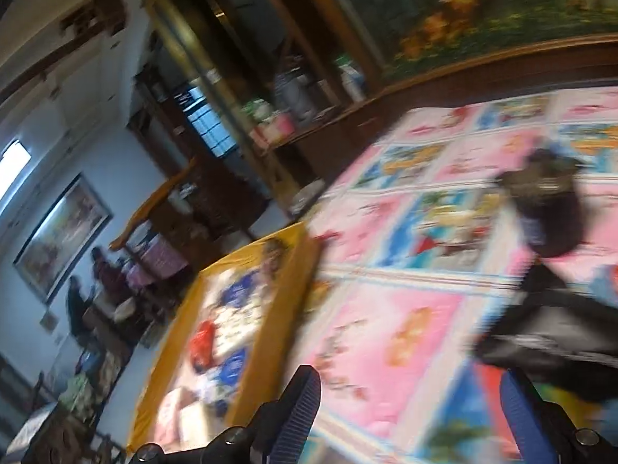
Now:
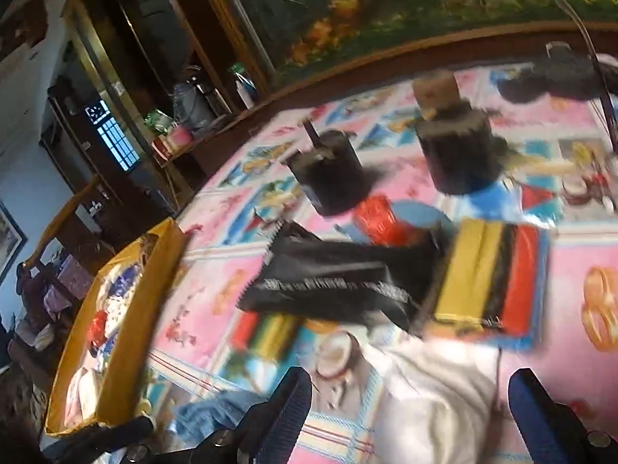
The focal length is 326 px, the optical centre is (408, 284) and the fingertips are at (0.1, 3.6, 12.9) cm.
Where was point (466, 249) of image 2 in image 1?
out of view
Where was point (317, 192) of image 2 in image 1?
[543, 228]
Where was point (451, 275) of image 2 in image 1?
out of view
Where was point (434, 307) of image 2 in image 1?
out of view
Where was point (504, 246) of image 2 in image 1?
out of view
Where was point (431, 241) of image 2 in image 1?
out of view
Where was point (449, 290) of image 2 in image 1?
out of view
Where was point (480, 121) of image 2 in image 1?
out of view
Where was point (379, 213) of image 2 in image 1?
out of view
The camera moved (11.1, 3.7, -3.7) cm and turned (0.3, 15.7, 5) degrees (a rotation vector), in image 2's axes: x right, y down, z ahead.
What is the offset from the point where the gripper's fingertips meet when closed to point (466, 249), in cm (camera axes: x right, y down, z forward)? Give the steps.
Match in image 1: out of view, so can't triangulate
Depth by eye ≈ 18.1 cm
Right of the camera = (x − centre x) × depth / focal length = (466 − 408) × 18.1 / 326 = 3.2 cm
Down from the camera = (y − centre y) × depth / focal length = (249 − 284) × 18.1 / 326 = -1.9 cm
From the fingertips = (right, down, depth) − fingertips = (3.2, -1.9, 18.1) − (0.1, 3.6, 12.9) = (3.1, -5.5, 5.2) cm
Would the fingertips close on that exact spot? no
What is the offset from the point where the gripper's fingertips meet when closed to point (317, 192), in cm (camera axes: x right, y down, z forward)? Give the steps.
Match in image 1: (543, 228)
Lens distortion: too large to triangulate
Depth by eye ≈ 27.5 cm
Right of the camera ≈ -8.2 cm
Down from the camera ≈ -8.2 cm
From the fingertips = (right, down, depth) − fingertips = (-8.2, -8.2, 27.5) − (0.1, 3.6, 12.9) = (-8.3, -11.8, 14.6) cm
Would the fingertips close on that exact spot? no
